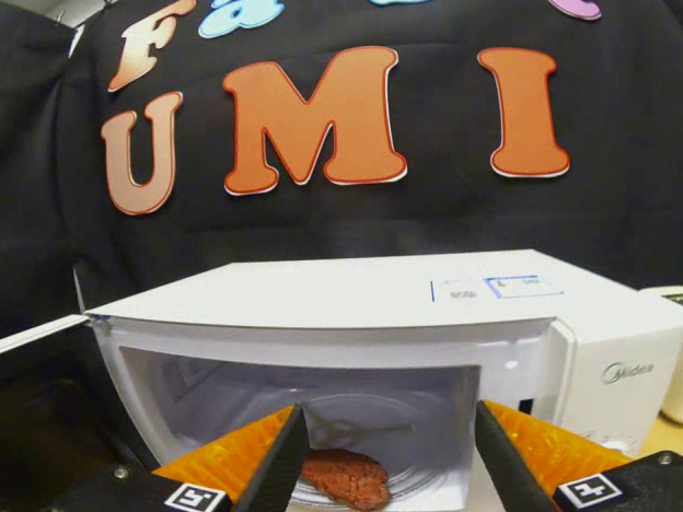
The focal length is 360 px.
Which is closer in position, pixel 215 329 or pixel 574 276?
pixel 215 329

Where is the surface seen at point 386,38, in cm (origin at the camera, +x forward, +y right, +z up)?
(59.1, 7.8, 50.7)

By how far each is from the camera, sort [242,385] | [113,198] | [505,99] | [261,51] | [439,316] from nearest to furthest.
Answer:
[439,316]
[242,385]
[505,99]
[261,51]
[113,198]

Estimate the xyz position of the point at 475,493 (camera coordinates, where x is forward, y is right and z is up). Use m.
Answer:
(0.201, 0.097, -0.214)

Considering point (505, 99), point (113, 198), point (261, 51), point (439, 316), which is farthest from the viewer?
point (113, 198)

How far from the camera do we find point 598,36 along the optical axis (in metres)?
0.49

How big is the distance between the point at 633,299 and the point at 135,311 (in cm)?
37.4

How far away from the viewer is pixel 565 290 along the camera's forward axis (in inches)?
8.50

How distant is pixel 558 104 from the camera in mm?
541

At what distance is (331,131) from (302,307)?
0.50 metres

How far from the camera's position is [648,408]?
0.13 meters

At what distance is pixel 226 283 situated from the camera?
0.37 metres

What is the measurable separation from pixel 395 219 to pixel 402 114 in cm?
22.9

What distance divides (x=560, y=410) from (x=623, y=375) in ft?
0.14

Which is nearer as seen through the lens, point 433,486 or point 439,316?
point 439,316

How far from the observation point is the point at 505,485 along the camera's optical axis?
0.09 m

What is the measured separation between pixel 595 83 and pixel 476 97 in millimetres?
292

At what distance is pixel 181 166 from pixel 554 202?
2.576 feet

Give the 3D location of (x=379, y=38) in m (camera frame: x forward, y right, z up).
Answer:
(0.594, 0.062, 0.508)

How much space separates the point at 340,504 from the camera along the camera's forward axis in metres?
0.25

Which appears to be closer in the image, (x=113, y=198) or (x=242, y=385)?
(x=242, y=385)

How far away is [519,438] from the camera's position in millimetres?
104

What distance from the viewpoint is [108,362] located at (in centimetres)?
25.1
